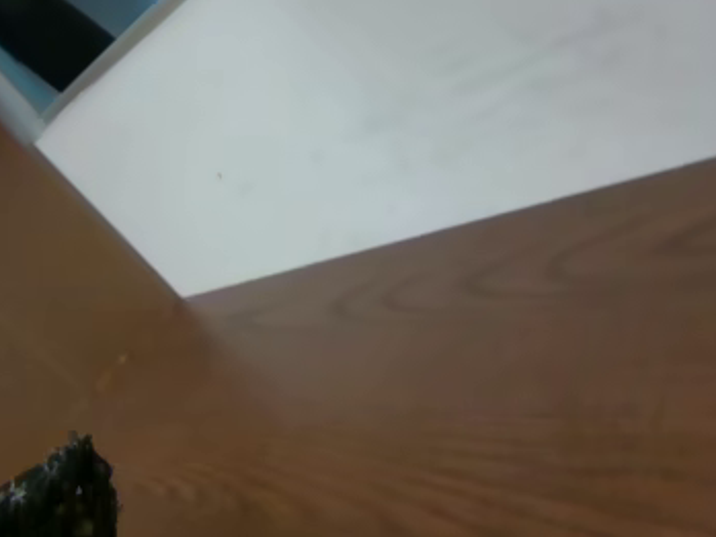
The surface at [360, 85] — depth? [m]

approx. 0.661 m

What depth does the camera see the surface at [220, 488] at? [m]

approx. 0.615 m

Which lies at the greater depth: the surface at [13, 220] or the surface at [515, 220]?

the surface at [13, 220]

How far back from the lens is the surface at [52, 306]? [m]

approx. 1.070 m

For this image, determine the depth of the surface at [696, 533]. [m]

approx. 0.302 m

